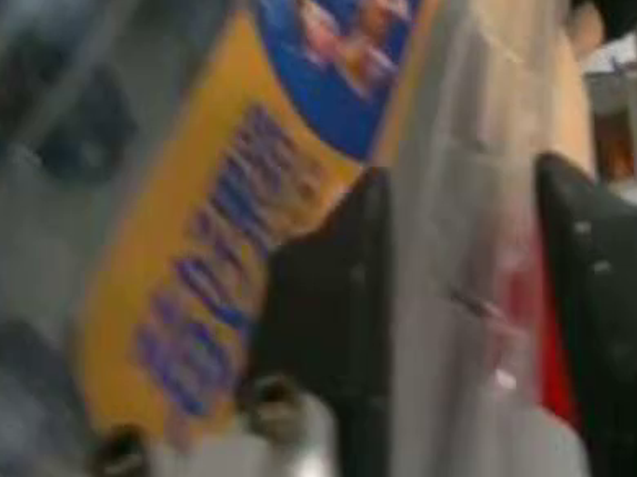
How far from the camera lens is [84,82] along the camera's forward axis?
15.3 cm

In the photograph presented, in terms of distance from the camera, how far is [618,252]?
10.8cm

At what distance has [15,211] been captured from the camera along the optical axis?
0.135m

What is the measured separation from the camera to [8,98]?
5.38 inches

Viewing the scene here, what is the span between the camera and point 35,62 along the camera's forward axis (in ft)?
0.469
